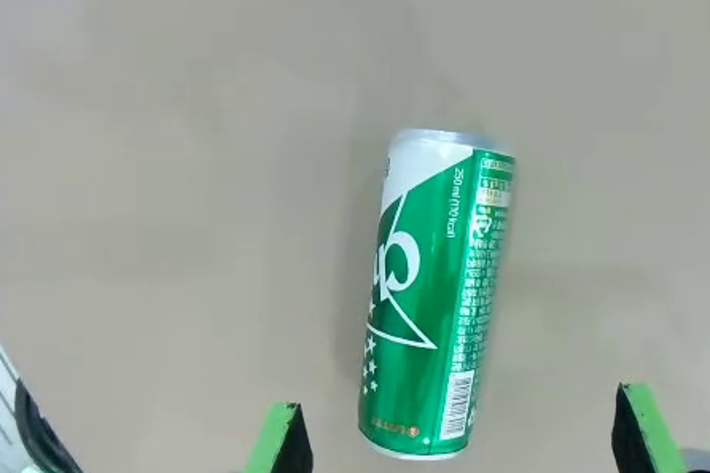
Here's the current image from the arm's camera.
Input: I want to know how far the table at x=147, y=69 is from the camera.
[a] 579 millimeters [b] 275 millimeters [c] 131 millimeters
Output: [b]
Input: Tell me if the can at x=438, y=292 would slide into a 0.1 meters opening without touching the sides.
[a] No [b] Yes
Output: [b]
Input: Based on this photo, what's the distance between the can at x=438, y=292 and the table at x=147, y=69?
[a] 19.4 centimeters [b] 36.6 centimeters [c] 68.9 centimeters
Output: [a]
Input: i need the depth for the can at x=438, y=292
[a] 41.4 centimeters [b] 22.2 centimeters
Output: [b]
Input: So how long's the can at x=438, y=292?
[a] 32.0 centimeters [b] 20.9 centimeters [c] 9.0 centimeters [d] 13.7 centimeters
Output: [d]
